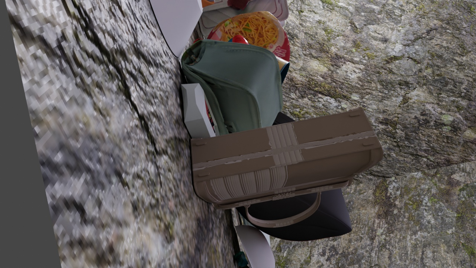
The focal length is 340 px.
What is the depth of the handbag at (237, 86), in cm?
41.9
